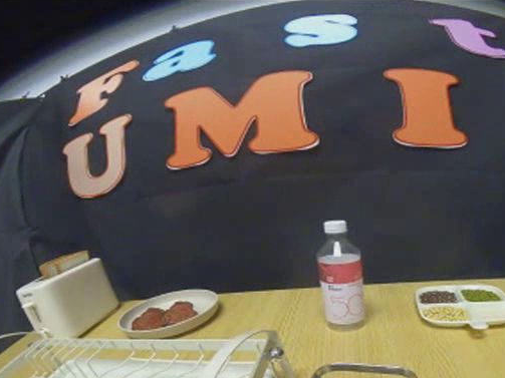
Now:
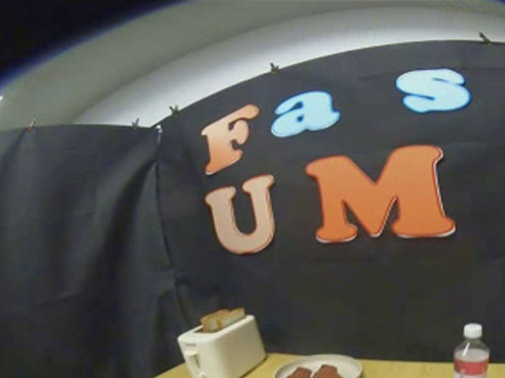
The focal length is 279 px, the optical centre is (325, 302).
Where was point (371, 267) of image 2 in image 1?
[228, 190]
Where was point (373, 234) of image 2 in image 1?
[228, 154]
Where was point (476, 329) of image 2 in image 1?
[339, 225]
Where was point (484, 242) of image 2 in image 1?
[352, 155]
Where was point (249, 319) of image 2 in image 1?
[93, 261]
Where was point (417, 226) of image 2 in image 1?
[276, 141]
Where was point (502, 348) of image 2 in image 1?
[380, 264]
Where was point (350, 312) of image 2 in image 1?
[206, 244]
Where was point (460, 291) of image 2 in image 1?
[328, 207]
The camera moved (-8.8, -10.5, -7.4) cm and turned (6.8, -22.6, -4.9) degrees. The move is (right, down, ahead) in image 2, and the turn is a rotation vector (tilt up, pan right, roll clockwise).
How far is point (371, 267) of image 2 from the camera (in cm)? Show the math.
Match in image 1: (228, 190)
Lens distortion: too large to triangulate
Depth by eye ≈ 73.1 cm
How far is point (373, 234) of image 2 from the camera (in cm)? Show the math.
Match in image 1: (228, 154)
Lens distortion: too large to triangulate
Depth by eye ≈ 70.8 cm
